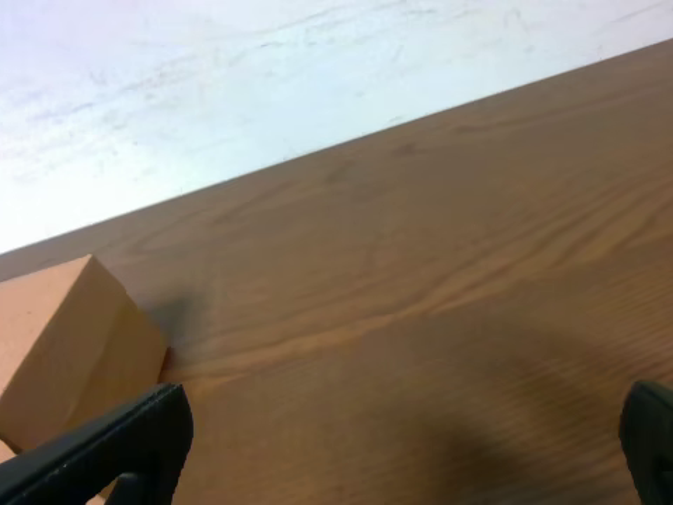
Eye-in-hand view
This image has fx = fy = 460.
Report the distance the box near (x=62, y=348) lies ahead of the fingertips along the gripper's heading.
1) 22.5 in
2) 2.8 in
3) 5.6 in
4) 11.3 in
3
How far apart sideways are the gripper tips and the box, and in what direction?
1) right 7.9 in
2) left 7.9 in
2
